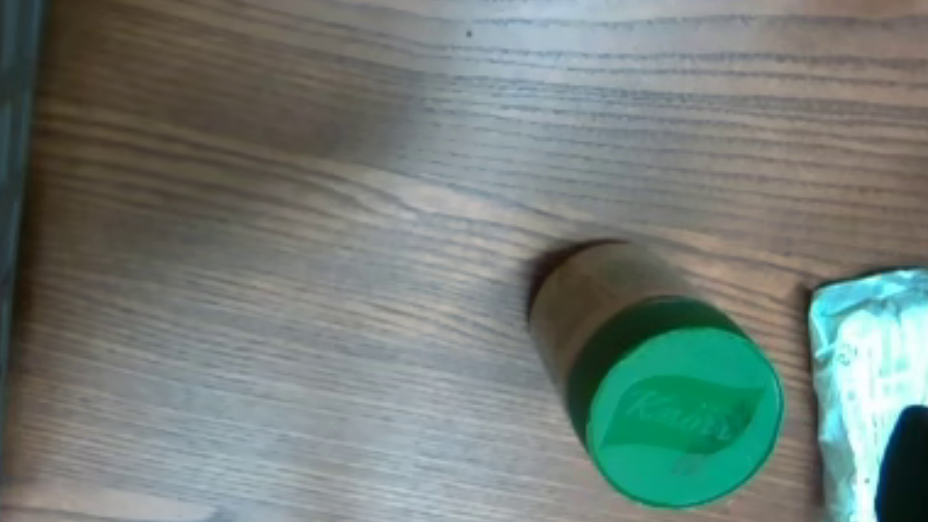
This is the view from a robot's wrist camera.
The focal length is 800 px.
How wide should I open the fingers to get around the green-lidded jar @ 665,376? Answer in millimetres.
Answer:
60
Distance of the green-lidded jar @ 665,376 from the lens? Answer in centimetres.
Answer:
24.8
